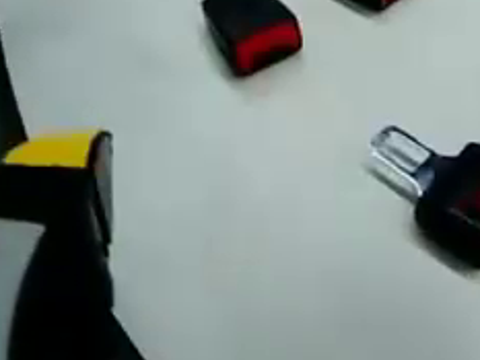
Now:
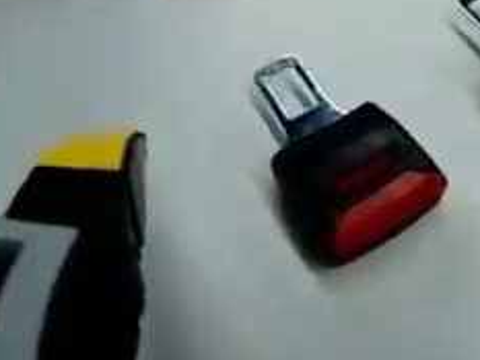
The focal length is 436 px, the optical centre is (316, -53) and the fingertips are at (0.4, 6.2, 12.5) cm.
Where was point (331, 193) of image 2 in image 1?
[474, 209]
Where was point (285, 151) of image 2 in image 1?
[429, 191]
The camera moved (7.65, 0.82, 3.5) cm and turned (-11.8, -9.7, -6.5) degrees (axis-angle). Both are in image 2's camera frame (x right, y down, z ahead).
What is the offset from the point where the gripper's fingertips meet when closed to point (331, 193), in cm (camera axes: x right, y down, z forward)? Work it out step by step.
Match in image 1: (474, 209)
Lens distortion: too large to triangulate
Depth ≈ 11.8 cm
Right of the camera ≈ 0.5 cm
Down from the camera ≈ 7.5 cm
Offset = (right, down, depth) - fingertips = (0.5, 7.5, 11.8) - (0.4, 6.2, 12.5) = (0.1, 1.3, -0.7) cm
Between the fingers? maybe
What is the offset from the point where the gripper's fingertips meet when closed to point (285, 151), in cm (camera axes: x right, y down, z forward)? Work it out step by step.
Match in image 1: (429, 191)
Lens distortion: too large to triangulate
Depth ≈ 13.5 cm
Right of the camera ≈ -1.0 cm
Down from the camera ≈ 6.8 cm
Offset = (right, down, depth) - fingertips = (-1.0, 6.8, 13.5) - (0.4, 6.2, 12.5) = (-1.4, 0.6, 1.0) cm
Between the fingers? maybe
